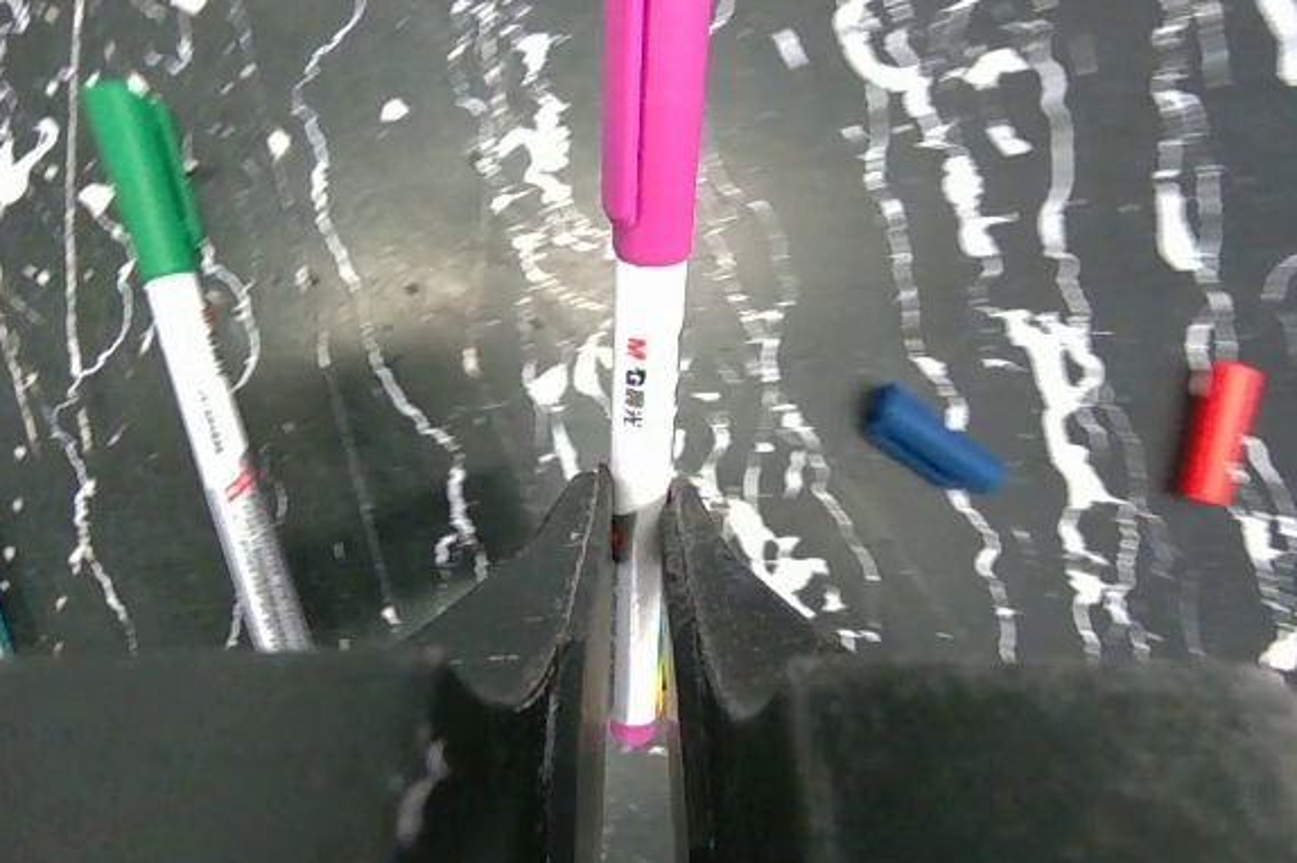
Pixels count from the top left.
Find the depth of the green cap at 134,132. (in centimeters) Answer in JSON. Answer: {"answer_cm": 18.3}
What's the green cap at 134,132's width? (in centimeters) Answer in JSON. Answer: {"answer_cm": 1.4}
For the log: distance between the blue cap at 902,425 and the green cap at 134,132? (in centimeters) Answer in JSON. Answer: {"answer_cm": 19.0}
what is distance of the red cap at 1223,412 to the camera
(in centimeters) Answer in JSON. Answer: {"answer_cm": 25.9}
What does the green cap at 134,132 measure lengthwise? (in centimeters) Answer in JSON. Answer: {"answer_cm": 4.0}
